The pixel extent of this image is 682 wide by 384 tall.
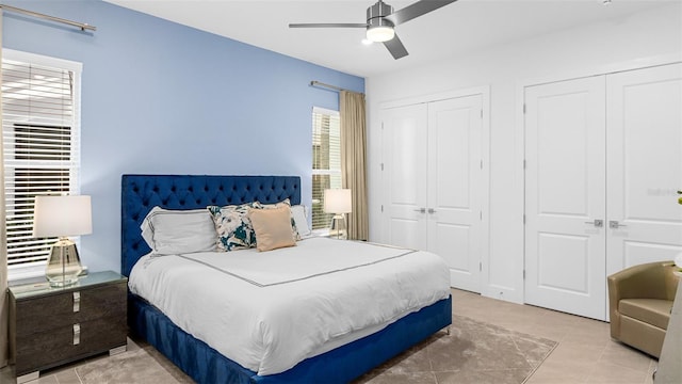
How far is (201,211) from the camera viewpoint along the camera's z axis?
11.8ft

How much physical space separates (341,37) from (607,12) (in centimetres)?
246

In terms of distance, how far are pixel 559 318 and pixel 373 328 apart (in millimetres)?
2299

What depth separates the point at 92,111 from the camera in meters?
3.20

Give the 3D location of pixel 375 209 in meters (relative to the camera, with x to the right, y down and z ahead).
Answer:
(0.50, 0.25, 5.60)

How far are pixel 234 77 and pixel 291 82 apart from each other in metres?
0.77

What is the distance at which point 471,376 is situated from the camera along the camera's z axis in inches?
102

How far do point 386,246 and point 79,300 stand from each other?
2410mm

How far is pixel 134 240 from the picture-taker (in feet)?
11.0

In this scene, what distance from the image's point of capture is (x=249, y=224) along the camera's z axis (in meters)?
3.54

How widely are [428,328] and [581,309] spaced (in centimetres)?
185

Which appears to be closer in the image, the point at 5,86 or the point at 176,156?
the point at 5,86

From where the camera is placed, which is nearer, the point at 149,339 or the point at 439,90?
the point at 149,339

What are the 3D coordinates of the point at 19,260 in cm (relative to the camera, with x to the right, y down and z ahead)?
(-242, 52, 291)

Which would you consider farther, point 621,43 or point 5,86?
point 621,43

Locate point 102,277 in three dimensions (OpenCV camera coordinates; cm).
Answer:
(-183, 66, 296)

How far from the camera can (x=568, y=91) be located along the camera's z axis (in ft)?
12.6

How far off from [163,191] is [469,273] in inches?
138

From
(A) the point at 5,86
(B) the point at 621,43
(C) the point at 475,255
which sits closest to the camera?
(A) the point at 5,86

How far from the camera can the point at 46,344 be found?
257 cm

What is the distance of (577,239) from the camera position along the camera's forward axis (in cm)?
381

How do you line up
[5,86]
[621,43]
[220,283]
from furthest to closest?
[621,43] > [5,86] > [220,283]

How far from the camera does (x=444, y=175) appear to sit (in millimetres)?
4816
